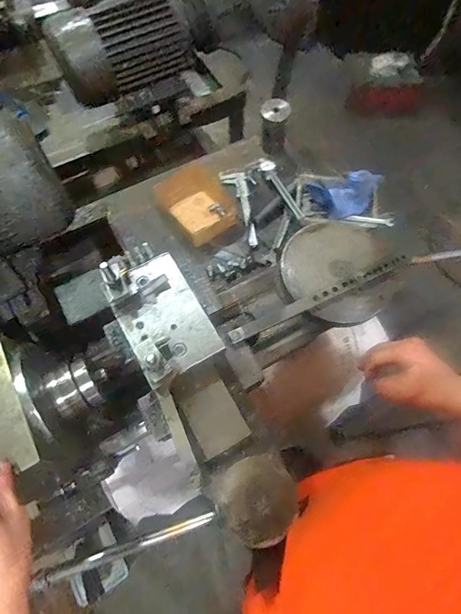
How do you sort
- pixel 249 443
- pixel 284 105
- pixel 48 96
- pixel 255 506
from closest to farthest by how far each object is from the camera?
pixel 255 506 → pixel 249 443 → pixel 284 105 → pixel 48 96

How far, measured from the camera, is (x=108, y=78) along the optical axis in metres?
0.792

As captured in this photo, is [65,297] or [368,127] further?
[368,127]

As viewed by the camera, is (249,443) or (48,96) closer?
(249,443)

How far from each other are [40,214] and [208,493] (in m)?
0.481

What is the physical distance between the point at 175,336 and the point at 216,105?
0.817m

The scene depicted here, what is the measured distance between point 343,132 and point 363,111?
187 mm

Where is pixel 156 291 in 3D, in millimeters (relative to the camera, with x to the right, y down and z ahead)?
(-108, -22, 538)

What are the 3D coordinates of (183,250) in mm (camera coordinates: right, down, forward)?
(-102, -122, 799)

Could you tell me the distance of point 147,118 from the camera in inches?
35.78

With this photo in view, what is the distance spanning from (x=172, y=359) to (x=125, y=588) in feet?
3.558

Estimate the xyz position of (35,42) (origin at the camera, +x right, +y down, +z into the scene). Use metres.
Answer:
(-0.484, -0.656, 0.910)

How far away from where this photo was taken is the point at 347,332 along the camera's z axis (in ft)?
2.254

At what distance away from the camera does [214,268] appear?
768 mm

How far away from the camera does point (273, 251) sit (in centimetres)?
78.1

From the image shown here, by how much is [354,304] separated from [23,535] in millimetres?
517

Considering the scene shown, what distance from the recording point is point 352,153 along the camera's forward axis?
2.172 m

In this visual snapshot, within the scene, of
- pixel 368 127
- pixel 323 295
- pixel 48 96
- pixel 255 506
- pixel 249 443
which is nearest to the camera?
pixel 255 506

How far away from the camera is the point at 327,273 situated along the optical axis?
0.607m

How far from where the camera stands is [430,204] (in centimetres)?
186.0

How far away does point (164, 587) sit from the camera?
1216 millimetres

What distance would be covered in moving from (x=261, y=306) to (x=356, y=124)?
1.905 metres

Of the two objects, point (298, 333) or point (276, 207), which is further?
point (276, 207)
